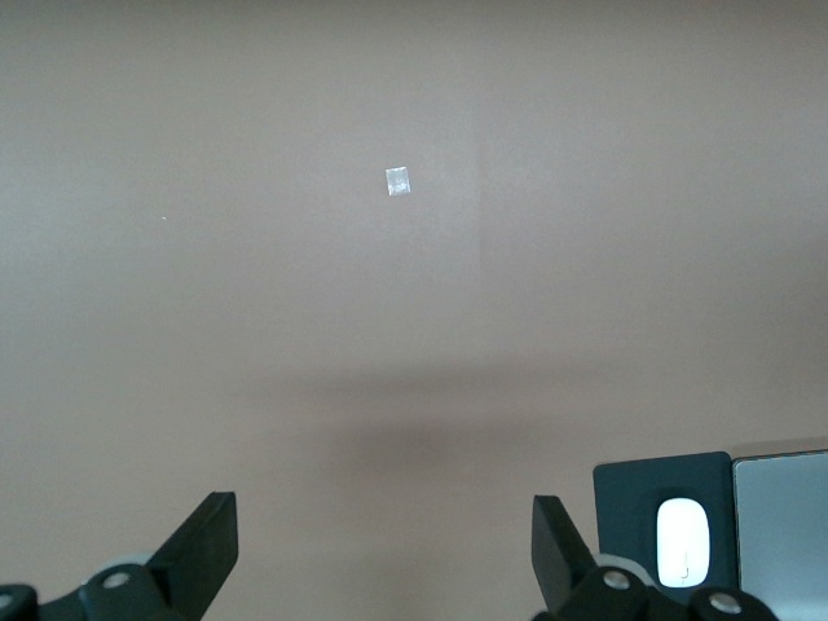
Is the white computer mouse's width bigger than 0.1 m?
no
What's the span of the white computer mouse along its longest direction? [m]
about 0.110 m
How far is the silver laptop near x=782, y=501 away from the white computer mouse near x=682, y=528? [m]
about 0.118 m
